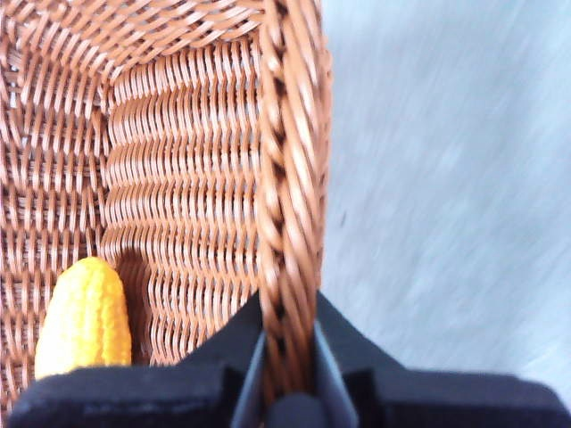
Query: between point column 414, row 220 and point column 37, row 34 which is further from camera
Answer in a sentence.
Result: Of point column 414, row 220 and point column 37, row 34, the one farther from the camera is point column 414, row 220.
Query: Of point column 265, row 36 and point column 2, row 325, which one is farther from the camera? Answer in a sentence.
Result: Between point column 265, row 36 and point column 2, row 325, the one that lies farther from the camera is point column 2, row 325.
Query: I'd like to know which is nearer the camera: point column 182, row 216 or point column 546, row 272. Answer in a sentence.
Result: From the camera's viewpoint, the closer of point column 182, row 216 and point column 546, row 272 is point column 182, row 216.
